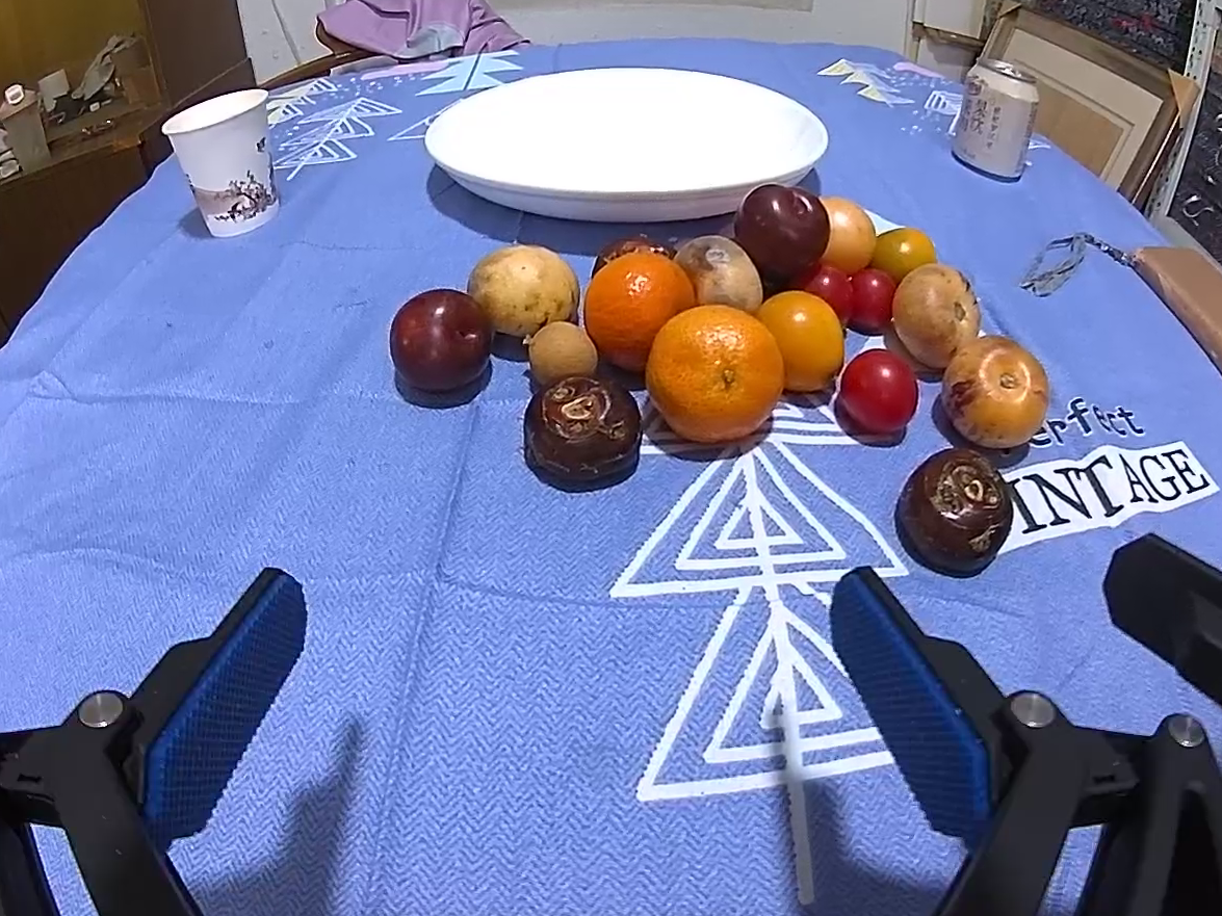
[request] Were both items moved onto the same ray from the camera without changing their distances, which would be the occluded one, the paper cup at pixel (221, 151) or the red tomato at pixel (879, 385)?
[reply] The paper cup.
[request] In image terms, which way, left or right, should the gripper shift to go from the dark brown round fruit at pixel (440, 334) over to the paper cup at pixel (221, 151)?
[reply] Left.
[request] Would the paper cup at pixel (221, 151) have to move rightward in the picture to reach its centre?
[reply] Yes.
[request] If the paper cup at pixel (221, 151) were picked up and set down right beside the red tomato at pixel (879, 385), would it have moved mostly away from the camera or toward the camera?
[reply] Toward the camera.
[request] If the red tomato at pixel (879, 385) were stacked directly on top of the dark brown round fruit at pixel (440, 334), which way would the red tomato at pixel (879, 385) have to shift sideways in the image: left or right?
[reply] Left.
[request] In a coordinate system for this image where y increases upward, would the dark brown round fruit at pixel (440, 334) get a lower y value than the paper cup at pixel (221, 151)?
[reply] Yes.
